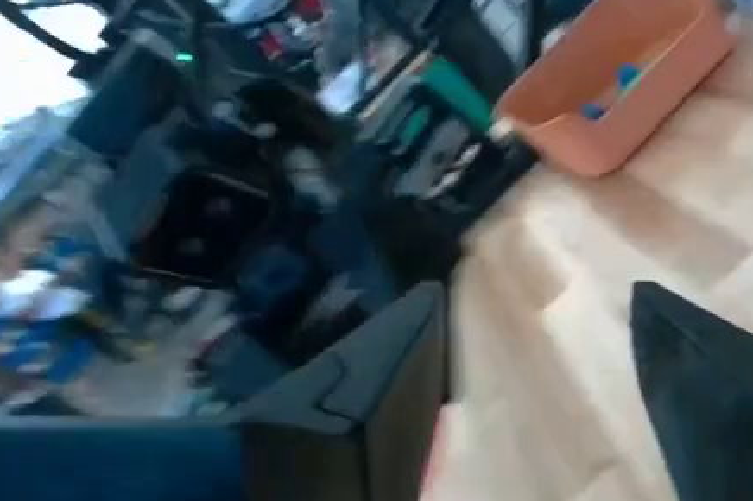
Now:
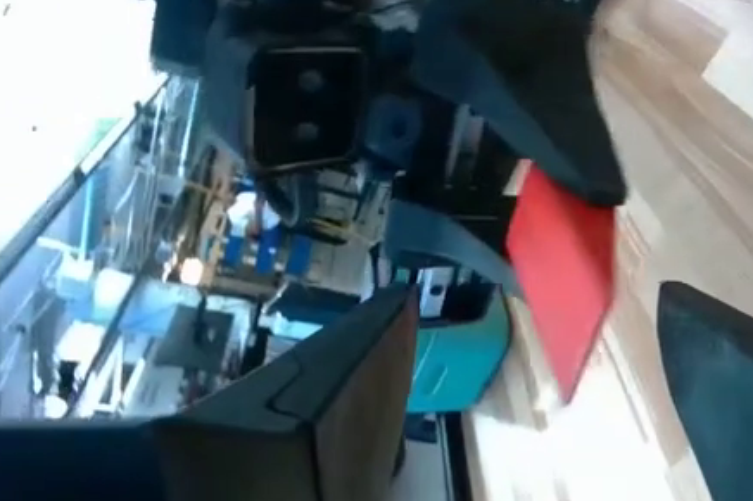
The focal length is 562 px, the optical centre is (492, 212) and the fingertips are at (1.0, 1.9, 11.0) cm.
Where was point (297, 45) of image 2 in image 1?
[223, 175]
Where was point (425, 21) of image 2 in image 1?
[342, 206]
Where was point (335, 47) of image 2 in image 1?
[254, 188]
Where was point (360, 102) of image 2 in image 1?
[252, 234]
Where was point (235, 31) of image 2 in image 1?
[174, 143]
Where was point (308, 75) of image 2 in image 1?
[219, 199]
